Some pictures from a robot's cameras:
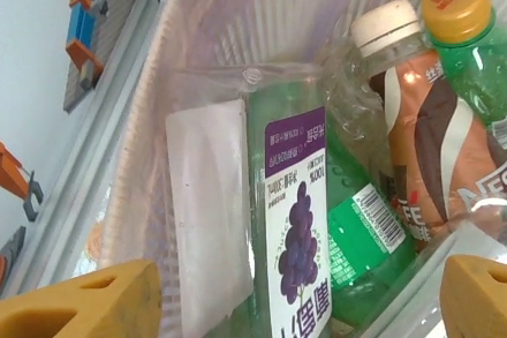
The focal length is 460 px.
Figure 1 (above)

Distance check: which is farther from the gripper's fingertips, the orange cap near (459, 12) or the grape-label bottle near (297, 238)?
the orange cap

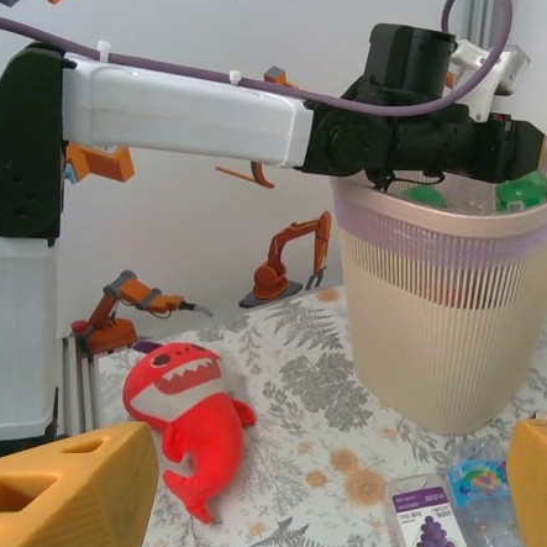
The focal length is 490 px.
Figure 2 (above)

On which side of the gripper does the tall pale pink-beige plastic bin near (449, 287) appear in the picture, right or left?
right

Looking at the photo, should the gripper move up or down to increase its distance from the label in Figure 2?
up

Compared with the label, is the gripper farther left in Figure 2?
yep

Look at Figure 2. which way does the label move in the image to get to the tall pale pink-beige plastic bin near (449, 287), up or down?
up

